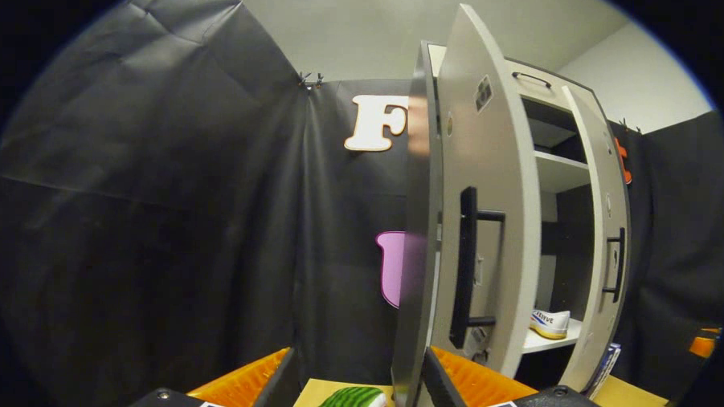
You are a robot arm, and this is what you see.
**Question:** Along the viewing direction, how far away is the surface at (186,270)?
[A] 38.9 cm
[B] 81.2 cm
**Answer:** A

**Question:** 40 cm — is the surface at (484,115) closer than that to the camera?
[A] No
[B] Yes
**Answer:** B

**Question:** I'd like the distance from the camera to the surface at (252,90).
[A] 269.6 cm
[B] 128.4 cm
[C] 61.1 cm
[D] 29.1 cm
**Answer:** C

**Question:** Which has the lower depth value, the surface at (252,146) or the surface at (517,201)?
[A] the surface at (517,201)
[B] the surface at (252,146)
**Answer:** A

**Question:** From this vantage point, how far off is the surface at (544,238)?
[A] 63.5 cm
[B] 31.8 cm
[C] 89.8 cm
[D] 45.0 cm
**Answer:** A

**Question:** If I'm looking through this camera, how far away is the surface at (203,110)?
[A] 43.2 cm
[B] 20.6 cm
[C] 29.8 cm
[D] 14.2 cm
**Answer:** A

